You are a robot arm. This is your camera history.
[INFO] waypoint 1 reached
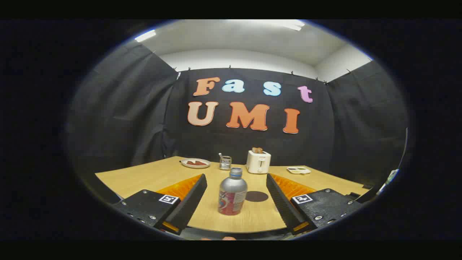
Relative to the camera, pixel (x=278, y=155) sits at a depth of 835 mm.
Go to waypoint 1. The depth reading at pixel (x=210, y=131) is 908 mm.
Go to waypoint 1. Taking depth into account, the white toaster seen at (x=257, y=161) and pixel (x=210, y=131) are 464 mm apart.
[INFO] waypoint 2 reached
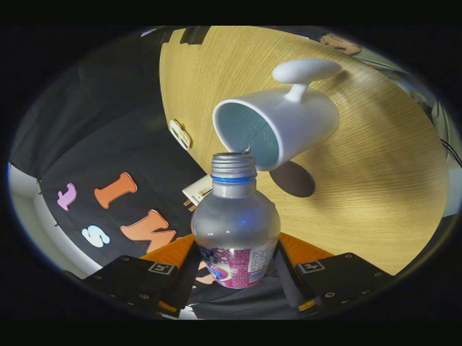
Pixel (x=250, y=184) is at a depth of 97 mm.
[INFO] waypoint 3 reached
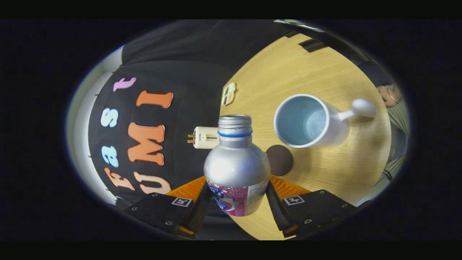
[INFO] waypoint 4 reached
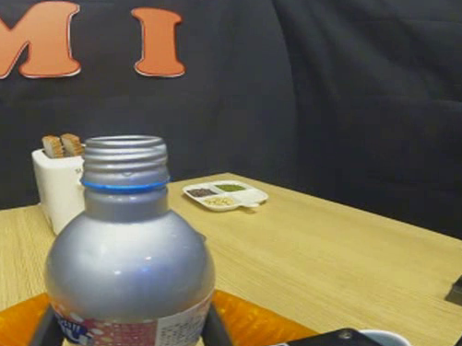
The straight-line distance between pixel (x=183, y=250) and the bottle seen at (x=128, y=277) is 22 mm.
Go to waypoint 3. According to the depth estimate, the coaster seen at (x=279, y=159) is 225 mm from the camera.
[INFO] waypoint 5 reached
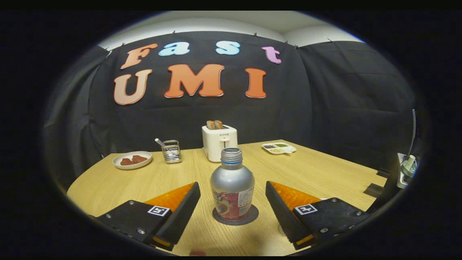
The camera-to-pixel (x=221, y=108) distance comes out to 691 mm.
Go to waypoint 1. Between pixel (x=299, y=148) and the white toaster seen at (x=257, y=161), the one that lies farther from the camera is pixel (x=299, y=148).
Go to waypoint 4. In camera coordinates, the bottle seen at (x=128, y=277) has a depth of 84 mm.
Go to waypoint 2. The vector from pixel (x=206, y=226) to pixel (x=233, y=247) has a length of 23 mm.
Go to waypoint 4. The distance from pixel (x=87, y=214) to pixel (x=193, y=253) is 40 mm.
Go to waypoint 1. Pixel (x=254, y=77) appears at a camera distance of 904 mm.
